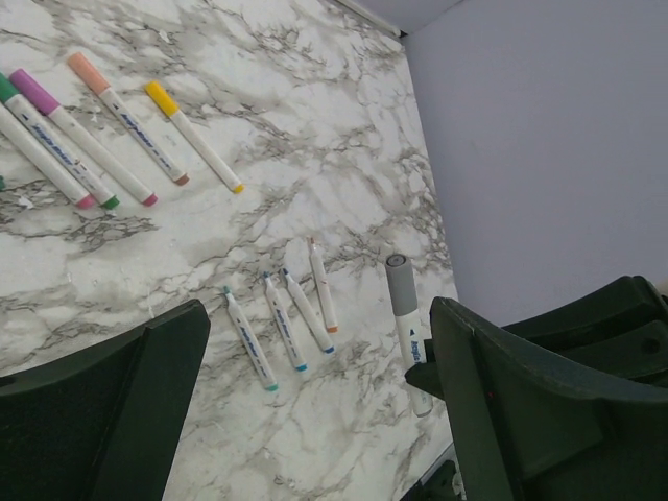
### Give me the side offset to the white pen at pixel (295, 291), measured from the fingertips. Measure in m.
Left by 0.036 meters

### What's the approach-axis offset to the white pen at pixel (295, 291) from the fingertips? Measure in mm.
Roughly 172 millimeters

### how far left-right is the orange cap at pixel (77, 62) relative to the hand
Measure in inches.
Left by 7.4 inches

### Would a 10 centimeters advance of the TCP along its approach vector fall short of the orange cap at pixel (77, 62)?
Yes

